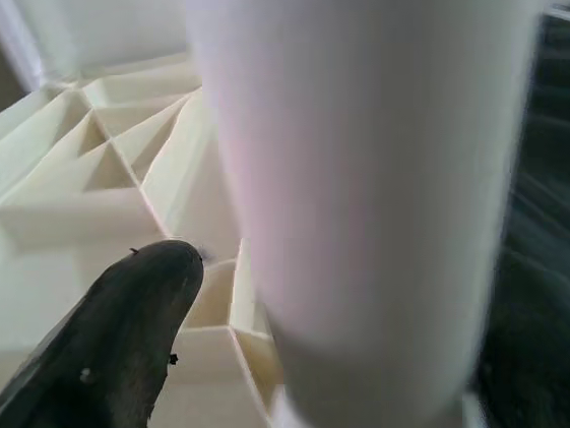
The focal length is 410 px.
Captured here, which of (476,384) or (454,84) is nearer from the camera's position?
(454,84)

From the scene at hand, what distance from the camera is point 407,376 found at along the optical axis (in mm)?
60

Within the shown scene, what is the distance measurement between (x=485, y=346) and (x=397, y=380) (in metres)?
0.020

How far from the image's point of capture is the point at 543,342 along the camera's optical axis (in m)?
0.063

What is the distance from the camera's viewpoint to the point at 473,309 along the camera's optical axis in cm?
6.2

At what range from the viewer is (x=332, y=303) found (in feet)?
0.189

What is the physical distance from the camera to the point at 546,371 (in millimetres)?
62

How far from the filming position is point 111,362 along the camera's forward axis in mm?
61

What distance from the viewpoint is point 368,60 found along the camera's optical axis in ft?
0.131

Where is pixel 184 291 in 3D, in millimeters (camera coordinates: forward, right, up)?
(86, -21, -16)

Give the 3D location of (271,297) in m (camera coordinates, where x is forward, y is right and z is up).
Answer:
(0.063, -0.002, -0.013)

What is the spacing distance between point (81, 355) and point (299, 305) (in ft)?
0.106

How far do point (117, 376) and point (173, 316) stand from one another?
1.9 cm

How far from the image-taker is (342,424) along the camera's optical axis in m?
0.070

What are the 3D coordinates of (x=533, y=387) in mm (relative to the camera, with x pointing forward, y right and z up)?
(63, 39, -27)

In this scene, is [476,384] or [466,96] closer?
[466,96]

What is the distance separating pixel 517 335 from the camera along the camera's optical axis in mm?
66

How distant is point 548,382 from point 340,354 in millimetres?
32

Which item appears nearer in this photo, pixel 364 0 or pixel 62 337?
pixel 364 0

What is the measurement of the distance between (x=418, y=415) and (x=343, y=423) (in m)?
0.013
